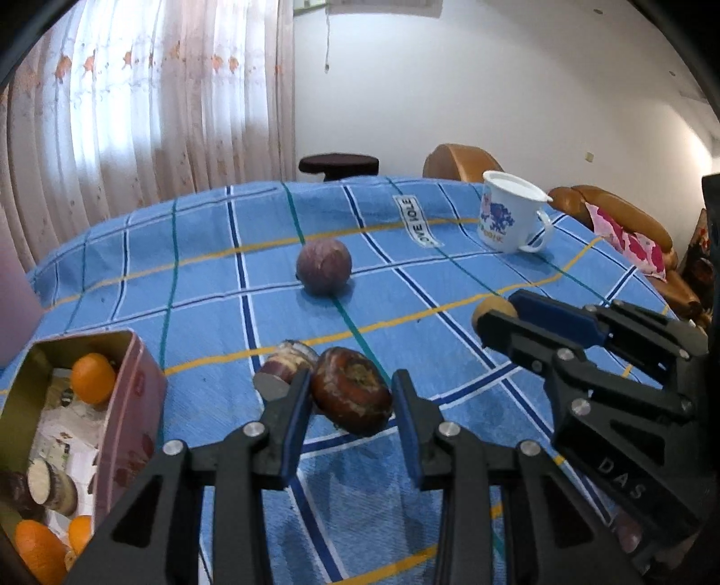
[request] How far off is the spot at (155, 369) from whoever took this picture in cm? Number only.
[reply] 14.7
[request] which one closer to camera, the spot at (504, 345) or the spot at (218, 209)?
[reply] spot at (504, 345)
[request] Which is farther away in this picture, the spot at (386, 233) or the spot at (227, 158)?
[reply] spot at (227, 158)
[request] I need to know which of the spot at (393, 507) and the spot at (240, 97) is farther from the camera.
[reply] spot at (240, 97)
